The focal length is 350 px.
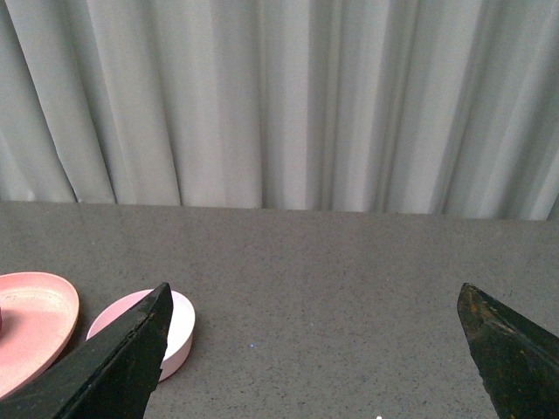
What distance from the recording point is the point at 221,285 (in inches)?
20.92

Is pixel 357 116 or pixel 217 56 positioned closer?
pixel 217 56

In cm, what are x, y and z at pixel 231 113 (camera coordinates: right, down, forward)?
(-8.9, -18.2, 63.3)

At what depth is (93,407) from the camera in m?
0.065

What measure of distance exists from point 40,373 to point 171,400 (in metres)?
0.150

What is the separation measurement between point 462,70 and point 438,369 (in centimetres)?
47.5

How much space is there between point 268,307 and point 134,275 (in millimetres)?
228

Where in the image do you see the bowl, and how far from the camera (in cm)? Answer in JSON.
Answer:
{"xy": [184, 327], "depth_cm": 42.8}

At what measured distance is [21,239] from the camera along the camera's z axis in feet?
2.109

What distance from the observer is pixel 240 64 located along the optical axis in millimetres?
591

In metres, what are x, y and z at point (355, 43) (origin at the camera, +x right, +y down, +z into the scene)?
(0.130, -0.293, 0.593)

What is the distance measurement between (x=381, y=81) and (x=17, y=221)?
2.481 ft

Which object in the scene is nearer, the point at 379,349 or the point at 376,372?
the point at 376,372

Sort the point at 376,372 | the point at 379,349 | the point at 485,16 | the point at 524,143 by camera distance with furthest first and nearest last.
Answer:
the point at 524,143 → the point at 485,16 → the point at 379,349 → the point at 376,372

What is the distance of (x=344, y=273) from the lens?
55.1 centimetres

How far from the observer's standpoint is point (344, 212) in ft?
2.372

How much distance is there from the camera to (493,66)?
605 millimetres

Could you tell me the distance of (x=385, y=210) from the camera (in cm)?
77.0
